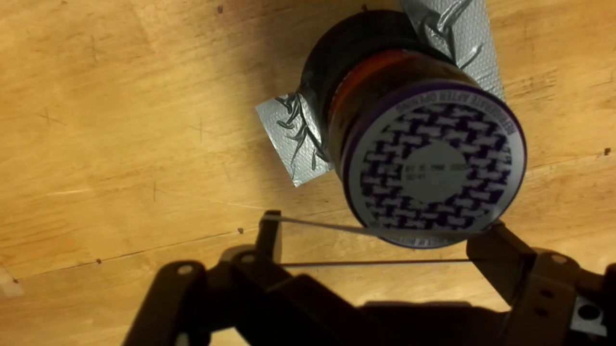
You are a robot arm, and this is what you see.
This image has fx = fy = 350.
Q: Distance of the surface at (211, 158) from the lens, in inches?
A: Around 10.6 in.
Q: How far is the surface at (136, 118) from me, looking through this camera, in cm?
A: It's about 25.5 cm away.
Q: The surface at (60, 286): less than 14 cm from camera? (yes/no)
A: No
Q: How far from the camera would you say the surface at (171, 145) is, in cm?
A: Around 26.4 cm.
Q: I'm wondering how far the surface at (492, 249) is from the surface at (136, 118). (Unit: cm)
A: Just about 23.9 cm.
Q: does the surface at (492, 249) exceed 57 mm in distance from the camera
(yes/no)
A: Yes
